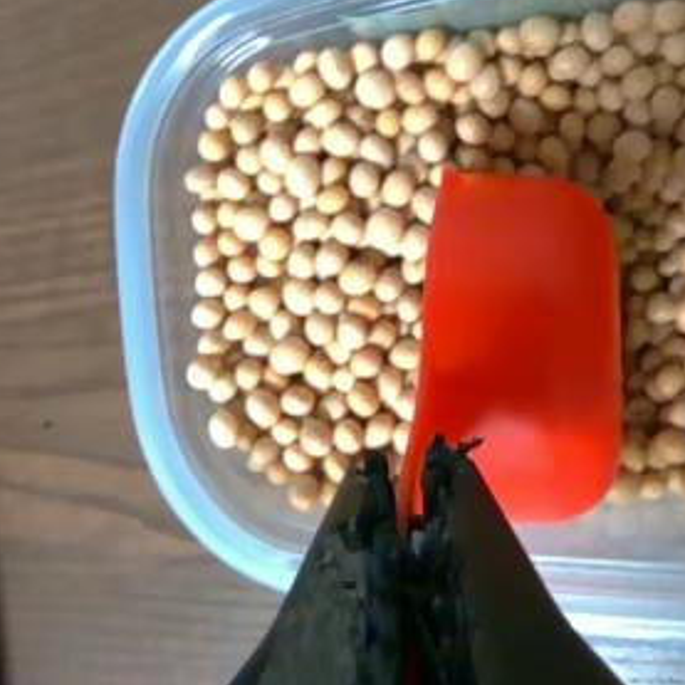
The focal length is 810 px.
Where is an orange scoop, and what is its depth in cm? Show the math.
Position in the image: (520, 372)
Endpoints: (423, 343), (619, 354)
Apparent span = √((619 - 423)² + (354 - 343)²) = 196 px
Actual span ≈ 3.2 cm
Depth = focal length × actual span / apparent span = 810 × 3.2 / 196 = 13.2 cm
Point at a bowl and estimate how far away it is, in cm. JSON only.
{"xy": [661, 570], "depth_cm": 13.1}
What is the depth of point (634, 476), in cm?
14.7
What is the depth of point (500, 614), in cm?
6.1
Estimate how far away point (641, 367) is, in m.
0.148
